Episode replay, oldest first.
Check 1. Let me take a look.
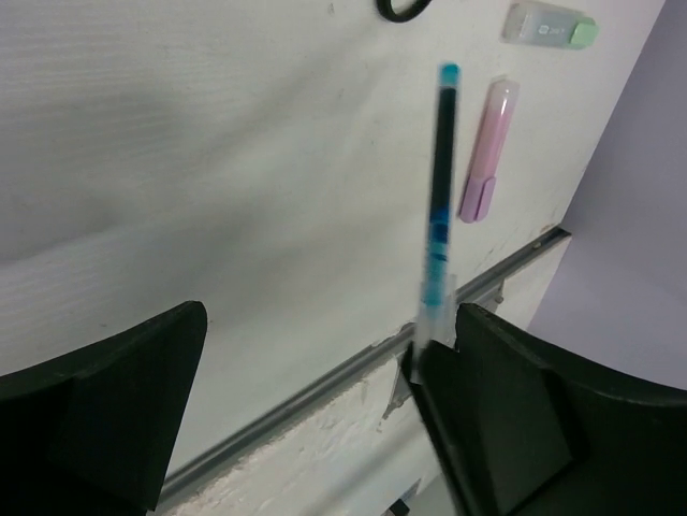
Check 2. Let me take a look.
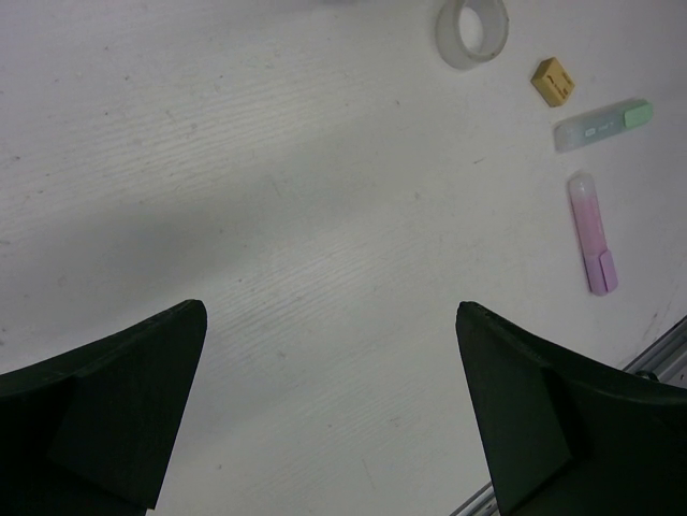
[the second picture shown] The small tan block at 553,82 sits 0.328 meters from the camera.
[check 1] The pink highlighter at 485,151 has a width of 0.022 meters.
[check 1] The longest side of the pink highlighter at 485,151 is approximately 0.115 meters.
